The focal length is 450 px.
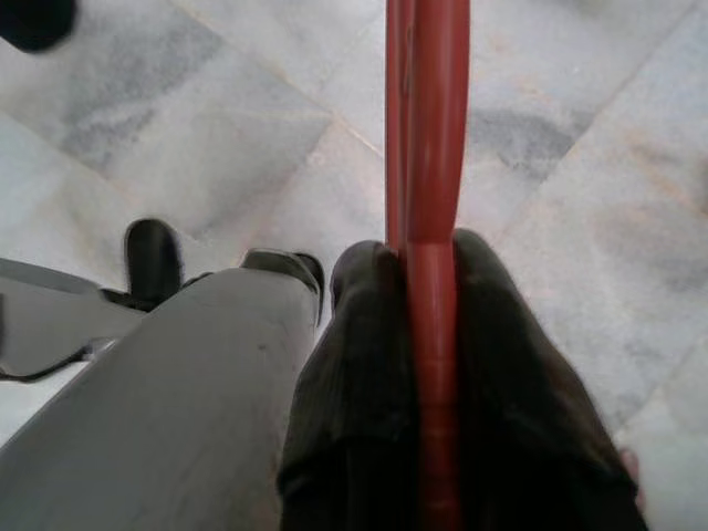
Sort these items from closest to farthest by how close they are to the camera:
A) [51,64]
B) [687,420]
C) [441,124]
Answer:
1. [441,124]
2. [51,64]
3. [687,420]

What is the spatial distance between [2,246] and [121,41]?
12.47 inches

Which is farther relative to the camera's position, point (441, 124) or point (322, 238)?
point (322, 238)

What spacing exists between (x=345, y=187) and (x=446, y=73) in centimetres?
55.2

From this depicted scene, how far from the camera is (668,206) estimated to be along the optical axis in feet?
2.107

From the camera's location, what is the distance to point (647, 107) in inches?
24.49

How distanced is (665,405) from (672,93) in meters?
0.460

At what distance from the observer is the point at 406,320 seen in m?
0.068

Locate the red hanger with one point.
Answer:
(428,278)

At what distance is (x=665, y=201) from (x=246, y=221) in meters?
0.606

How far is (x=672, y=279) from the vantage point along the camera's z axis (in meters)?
0.649

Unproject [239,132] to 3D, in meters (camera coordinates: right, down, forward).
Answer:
(-0.152, -0.173, 0.598)

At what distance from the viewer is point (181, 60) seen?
0.586 metres

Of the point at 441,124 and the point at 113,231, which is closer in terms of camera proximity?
the point at 441,124

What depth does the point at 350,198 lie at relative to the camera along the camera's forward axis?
0.613 meters

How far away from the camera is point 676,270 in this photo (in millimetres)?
649

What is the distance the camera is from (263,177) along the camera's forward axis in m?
0.605

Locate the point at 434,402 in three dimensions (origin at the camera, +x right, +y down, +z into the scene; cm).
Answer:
(1.2, 2.0, 6.3)
